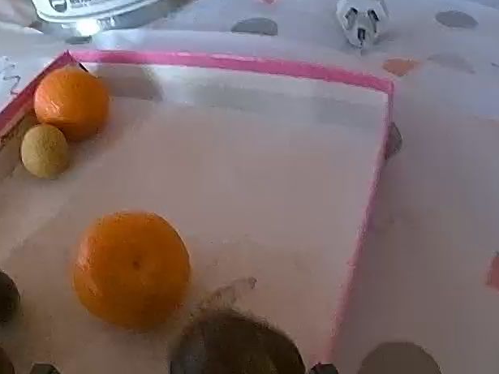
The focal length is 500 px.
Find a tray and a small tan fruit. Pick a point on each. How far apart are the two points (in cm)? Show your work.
Tray: pixel (258, 158), depth ≈ 22.3 cm
Small tan fruit: pixel (46, 154), depth ≈ 22.9 cm
Gap across the image ≈ 9.9 cm
Depth gap = 22.9 − 22.3 = 0.6 cm
Distance = √(gap across the image² + depth gap²) = √(9.9² + 0.6²) = 9.9 cm
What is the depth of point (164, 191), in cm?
22.1
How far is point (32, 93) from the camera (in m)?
0.25
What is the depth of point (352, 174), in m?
0.20
